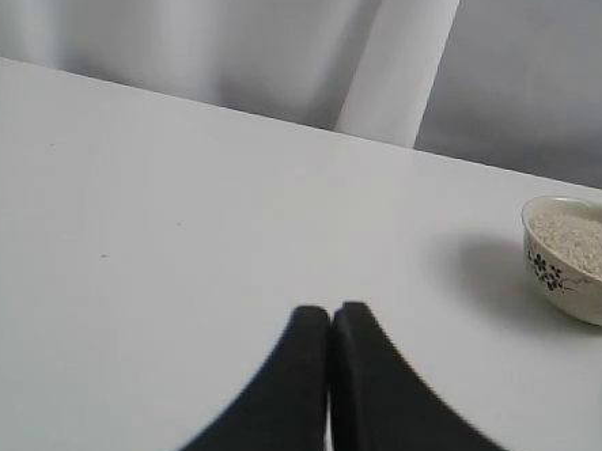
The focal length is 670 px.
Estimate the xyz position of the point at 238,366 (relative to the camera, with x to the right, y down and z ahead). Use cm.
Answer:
(-3.4, 7.7, 37.4)

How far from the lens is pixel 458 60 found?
0.673 m

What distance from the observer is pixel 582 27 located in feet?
2.132

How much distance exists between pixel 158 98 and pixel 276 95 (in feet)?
0.403

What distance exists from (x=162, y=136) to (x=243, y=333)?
26.4 cm

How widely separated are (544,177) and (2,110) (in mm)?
541

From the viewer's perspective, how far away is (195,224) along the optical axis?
0.489 metres

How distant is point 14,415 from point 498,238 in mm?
388

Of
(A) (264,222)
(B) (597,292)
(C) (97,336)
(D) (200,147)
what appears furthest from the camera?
(D) (200,147)

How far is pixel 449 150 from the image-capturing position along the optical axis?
0.735 m

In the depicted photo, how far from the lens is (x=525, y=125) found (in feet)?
2.338

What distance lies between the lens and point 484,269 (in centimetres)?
51.1

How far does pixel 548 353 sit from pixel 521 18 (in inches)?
14.14

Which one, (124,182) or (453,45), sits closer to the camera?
(124,182)

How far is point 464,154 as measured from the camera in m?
0.736

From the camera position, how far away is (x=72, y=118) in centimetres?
59.3

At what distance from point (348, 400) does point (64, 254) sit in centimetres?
37.3

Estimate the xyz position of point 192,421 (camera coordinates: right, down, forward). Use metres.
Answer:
(-0.054, 0.097, 0.338)

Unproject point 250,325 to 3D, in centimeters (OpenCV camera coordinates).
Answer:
(-3.0, 6.0, 40.6)

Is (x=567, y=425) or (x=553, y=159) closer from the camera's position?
(x=567, y=425)

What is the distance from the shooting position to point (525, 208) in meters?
0.498

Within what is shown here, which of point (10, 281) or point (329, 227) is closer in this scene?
point (10, 281)

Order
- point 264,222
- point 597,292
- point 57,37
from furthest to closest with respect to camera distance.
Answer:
point 57,37
point 264,222
point 597,292
